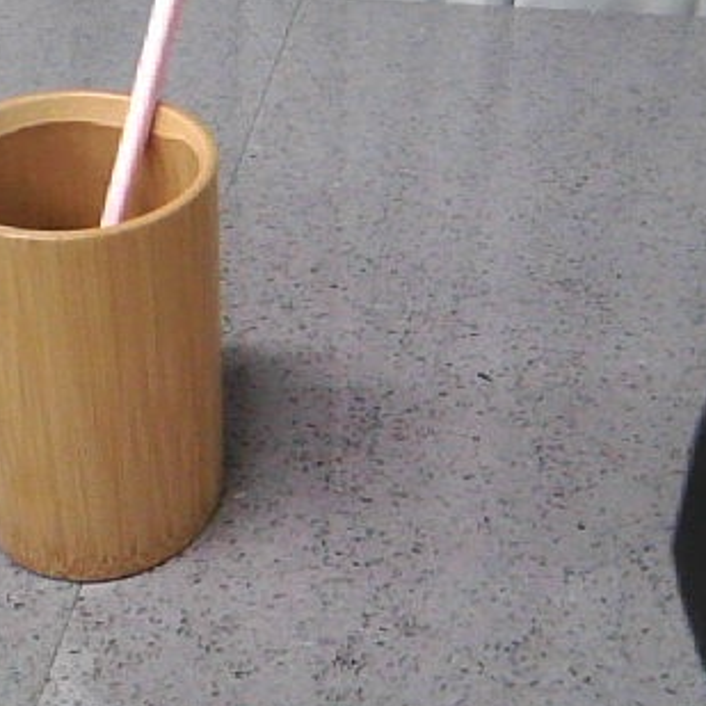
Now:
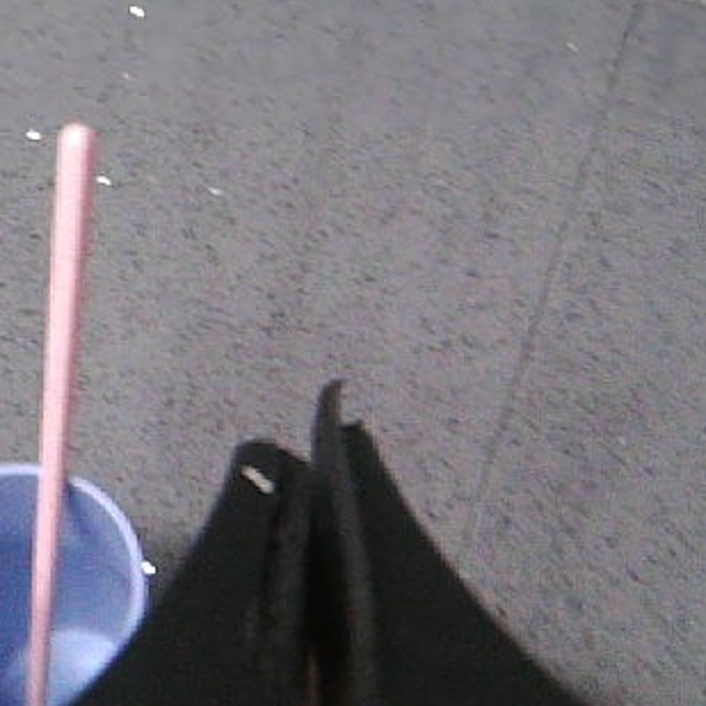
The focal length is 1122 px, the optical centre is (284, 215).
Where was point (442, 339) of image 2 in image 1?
hidden
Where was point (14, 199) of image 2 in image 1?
out of view
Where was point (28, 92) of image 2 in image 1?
out of view
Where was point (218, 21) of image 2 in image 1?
out of view
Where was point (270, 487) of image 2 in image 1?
on the gripper
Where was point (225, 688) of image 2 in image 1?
on the gripper
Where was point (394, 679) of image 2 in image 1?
on the gripper
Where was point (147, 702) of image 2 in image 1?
on the gripper
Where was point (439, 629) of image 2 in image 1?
on the gripper
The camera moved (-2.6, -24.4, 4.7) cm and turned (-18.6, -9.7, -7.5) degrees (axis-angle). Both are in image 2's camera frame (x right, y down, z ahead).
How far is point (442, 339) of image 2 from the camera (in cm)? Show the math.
In image 1: hidden, so can't triangulate
Estimated depth ≈ 46.6 cm
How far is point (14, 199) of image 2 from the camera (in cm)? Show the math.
In image 1: out of view, so can't triangulate
Estimated depth ≈ 51.7 cm
